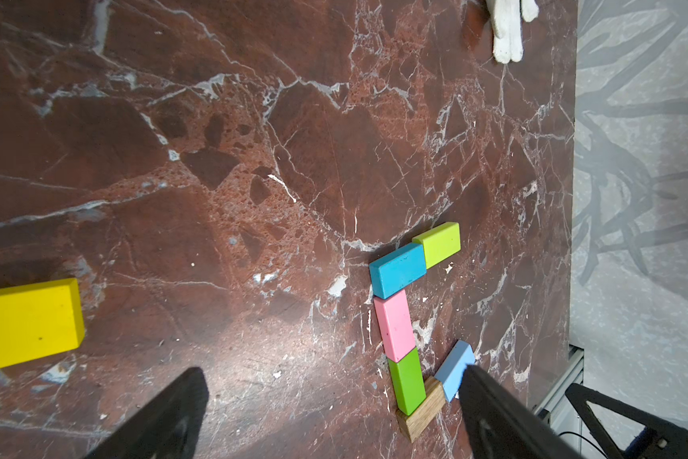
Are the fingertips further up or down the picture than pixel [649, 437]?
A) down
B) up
B
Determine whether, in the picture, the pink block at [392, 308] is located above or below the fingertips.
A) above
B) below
A
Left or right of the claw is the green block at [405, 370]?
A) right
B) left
A
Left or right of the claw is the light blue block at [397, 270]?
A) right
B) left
A
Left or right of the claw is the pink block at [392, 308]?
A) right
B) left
A
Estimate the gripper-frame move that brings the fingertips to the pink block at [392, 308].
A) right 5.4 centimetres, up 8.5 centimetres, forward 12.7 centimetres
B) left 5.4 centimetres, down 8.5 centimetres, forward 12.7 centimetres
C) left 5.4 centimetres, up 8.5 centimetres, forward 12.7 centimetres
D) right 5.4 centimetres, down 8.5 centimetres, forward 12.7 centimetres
D
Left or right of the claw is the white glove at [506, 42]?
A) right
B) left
A
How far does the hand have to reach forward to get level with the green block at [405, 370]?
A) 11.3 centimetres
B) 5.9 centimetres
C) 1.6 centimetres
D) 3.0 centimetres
A
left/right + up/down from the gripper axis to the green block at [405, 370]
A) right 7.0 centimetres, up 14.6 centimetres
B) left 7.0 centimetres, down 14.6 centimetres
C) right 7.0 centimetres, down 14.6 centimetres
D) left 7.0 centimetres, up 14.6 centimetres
C
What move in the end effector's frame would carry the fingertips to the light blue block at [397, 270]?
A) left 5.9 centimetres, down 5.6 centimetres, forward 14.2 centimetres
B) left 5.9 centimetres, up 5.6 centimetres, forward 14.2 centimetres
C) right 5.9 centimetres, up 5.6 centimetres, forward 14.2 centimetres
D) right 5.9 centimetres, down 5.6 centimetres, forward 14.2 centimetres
D
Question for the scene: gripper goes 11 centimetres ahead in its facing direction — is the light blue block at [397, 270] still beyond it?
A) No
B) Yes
B
